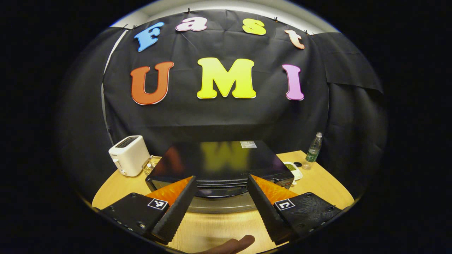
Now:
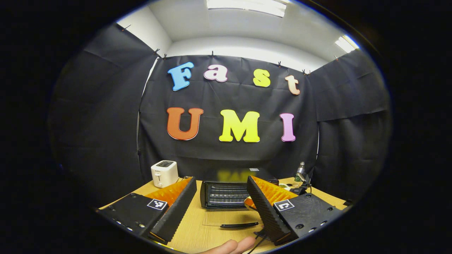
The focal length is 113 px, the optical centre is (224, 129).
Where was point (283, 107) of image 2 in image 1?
[285, 59]
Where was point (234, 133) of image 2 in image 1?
[218, 86]
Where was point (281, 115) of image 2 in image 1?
[284, 66]
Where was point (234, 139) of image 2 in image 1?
[219, 94]
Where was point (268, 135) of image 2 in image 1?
[267, 90]
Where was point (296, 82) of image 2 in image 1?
[298, 37]
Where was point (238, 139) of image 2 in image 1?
[224, 94]
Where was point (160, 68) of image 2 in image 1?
[127, 38]
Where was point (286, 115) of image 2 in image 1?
[290, 67]
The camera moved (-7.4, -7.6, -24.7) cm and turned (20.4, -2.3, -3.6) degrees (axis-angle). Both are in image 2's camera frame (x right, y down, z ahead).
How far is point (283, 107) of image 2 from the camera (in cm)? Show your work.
Match in image 1: (285, 59)
Lens distortion: too large to triangulate
Depth ≈ 90.2 cm
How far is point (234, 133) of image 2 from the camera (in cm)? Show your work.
Match in image 1: (218, 86)
Lens distortion: too large to triangulate
Depth ≈ 83.9 cm
